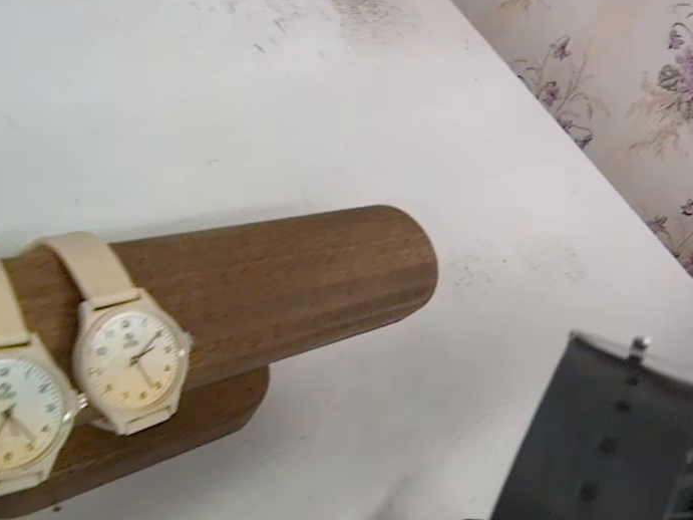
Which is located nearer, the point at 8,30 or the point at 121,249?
the point at 121,249

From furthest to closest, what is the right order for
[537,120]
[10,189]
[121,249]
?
[537,120] > [10,189] > [121,249]

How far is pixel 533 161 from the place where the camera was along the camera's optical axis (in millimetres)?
597

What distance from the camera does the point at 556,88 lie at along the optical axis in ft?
2.44

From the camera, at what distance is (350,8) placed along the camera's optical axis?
0.61 m

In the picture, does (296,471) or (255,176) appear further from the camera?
(255,176)

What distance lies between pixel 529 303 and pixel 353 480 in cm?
20.9

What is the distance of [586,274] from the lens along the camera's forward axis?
52.5 centimetres

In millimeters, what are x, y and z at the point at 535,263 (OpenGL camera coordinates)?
(147, -3, -505)

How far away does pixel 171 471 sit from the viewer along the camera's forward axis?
290 millimetres

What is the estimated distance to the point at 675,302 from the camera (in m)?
0.56

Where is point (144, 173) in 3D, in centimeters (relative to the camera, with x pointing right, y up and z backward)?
(-10.3, 4.2, -38.6)

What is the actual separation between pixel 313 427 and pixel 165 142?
0.580 feet

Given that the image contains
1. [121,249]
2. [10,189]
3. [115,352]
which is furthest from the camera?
[10,189]

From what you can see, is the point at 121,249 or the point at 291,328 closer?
the point at 121,249

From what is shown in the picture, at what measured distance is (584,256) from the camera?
542 mm

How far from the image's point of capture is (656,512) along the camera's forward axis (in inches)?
3.48

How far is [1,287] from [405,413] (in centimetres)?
21.3

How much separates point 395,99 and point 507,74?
18.6 cm

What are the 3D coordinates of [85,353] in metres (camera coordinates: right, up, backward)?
(-0.071, -0.026, -0.205)

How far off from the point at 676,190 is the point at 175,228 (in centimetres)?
53.8

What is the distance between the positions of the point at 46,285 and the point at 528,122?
51.4cm

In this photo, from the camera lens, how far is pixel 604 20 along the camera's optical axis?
0.69m
